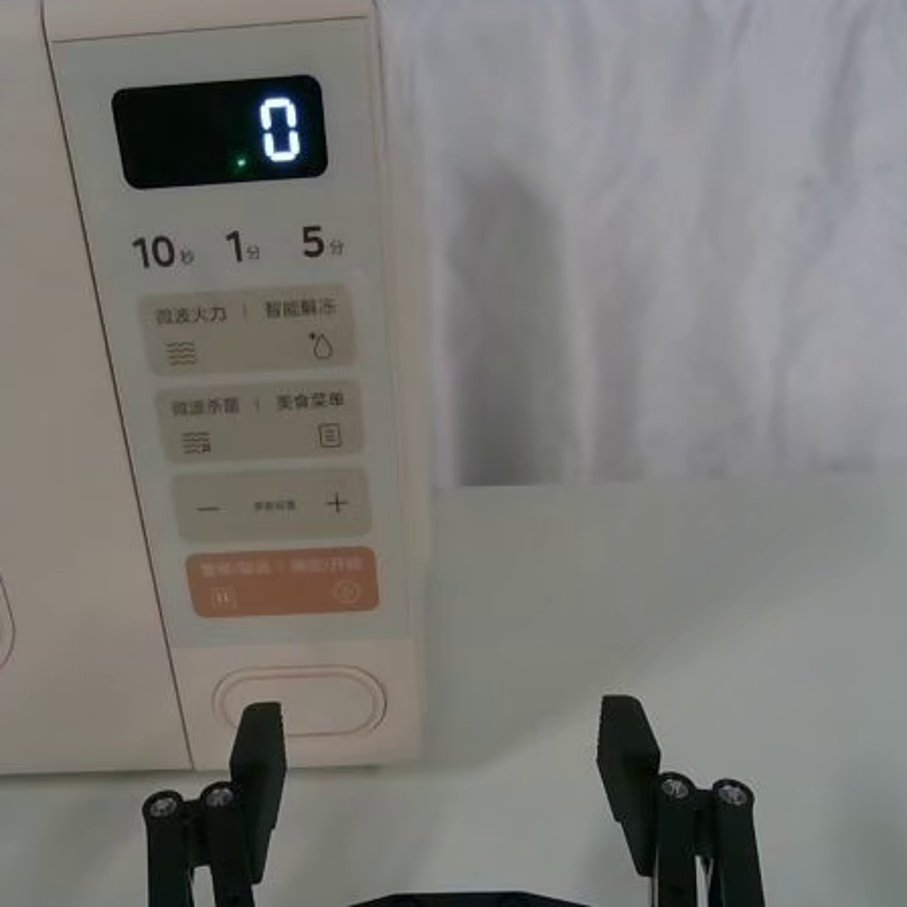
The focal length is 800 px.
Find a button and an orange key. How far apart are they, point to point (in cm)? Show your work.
Button: pixel (296, 701), depth ≈ 26.6 cm
Orange key: pixel (284, 580), depth ≈ 24.8 cm
Offset in the image plane ≈ 4.4 cm
Depth offset = 26.6 - 24.8 = 1.8 cm
Total distance = √(offset in the image plane² + depth offset²) = √(4.4² + 1.8²) = 4.8 cm
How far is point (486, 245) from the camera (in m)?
0.551
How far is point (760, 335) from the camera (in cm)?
56.6
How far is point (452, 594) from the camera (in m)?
0.401
